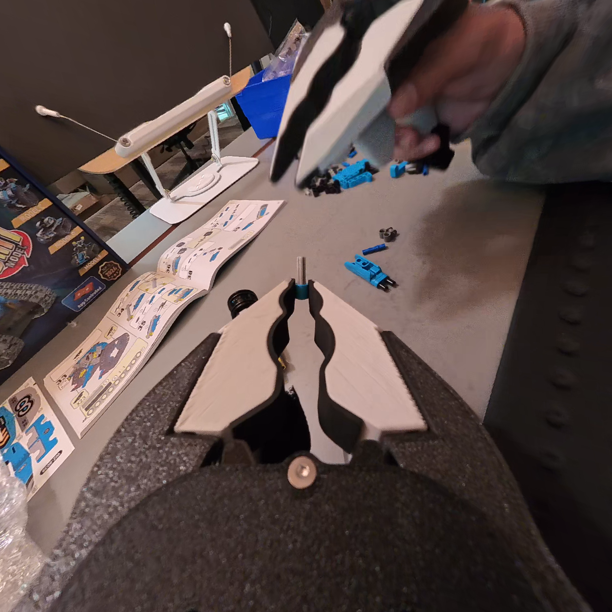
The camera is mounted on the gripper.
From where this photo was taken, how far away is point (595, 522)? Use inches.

4.1 inches

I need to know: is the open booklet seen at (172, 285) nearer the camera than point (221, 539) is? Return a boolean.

False

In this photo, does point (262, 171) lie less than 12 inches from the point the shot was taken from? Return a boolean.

False

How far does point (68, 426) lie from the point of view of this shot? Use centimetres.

25.5 centimetres

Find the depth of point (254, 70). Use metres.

0.678 metres

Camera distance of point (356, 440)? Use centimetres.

6.9 centimetres

